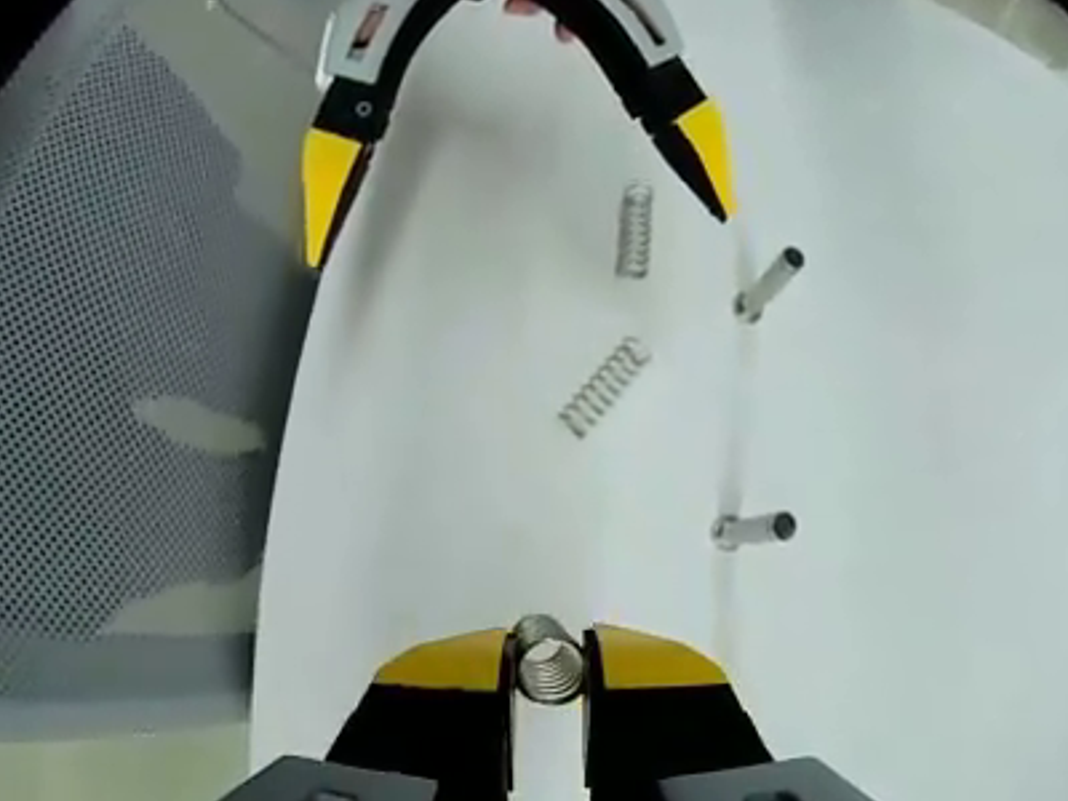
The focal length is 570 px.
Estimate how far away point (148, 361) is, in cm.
20.8
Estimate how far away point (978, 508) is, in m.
0.253
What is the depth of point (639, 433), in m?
0.258
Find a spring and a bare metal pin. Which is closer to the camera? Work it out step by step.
Spring: pixel (628, 356), depth ~ 26.7 cm
Bare metal pin: pixel (788, 260), depth ~ 22.5 cm
Compare the depths: 22.5 < 26.7
Closer to the camera: bare metal pin
